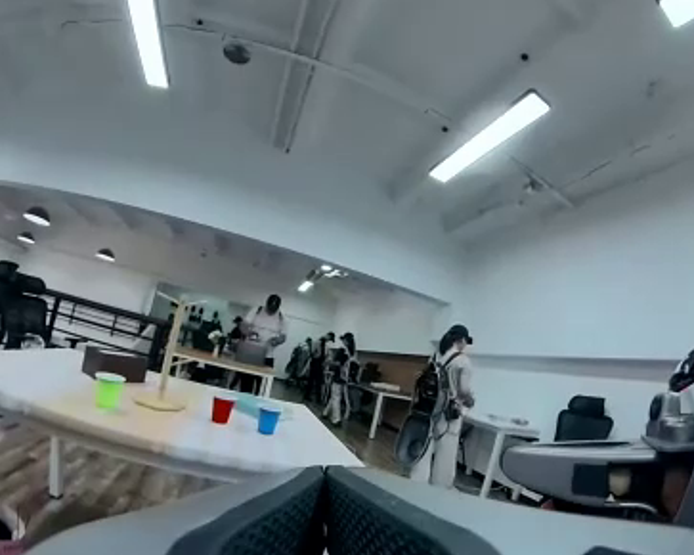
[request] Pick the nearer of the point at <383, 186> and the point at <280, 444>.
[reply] the point at <280, 444>
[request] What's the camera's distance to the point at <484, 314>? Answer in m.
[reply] about 4.1 m
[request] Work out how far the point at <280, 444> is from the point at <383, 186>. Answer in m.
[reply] about 4.2 m
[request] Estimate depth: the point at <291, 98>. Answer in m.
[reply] about 3.1 m
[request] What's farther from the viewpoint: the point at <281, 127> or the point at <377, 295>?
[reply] the point at <377, 295>
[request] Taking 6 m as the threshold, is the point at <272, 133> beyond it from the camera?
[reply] no
